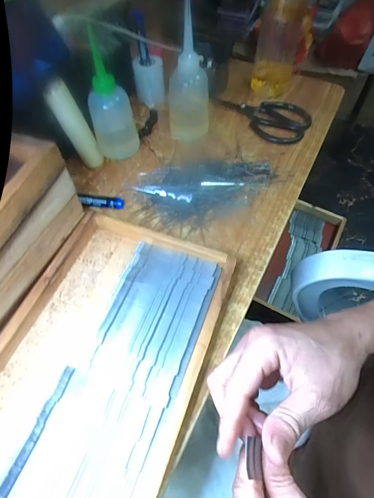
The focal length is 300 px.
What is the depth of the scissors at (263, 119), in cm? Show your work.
Opposite edges: (214, 100), (311, 124)
Real size across the line of sight ≈ 17.4 cm
Size in the image = √((311 − 214)² + (124 − 100)²) = 100 px
Distance = focal length × real size / size in the image = 300 × 17.4 / 100 = 52.2 cm
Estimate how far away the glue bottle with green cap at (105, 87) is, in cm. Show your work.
Opposite edges: (89, 23), (122, 160)
Real size across the line of sight ≈ 19.7 cm
Size in the image = √((122 − 89)² + (160 − 23)²) = 141 px
Distance = focal length × real size / size in the image = 300 × 19.7 / 141 = 41.9 cm
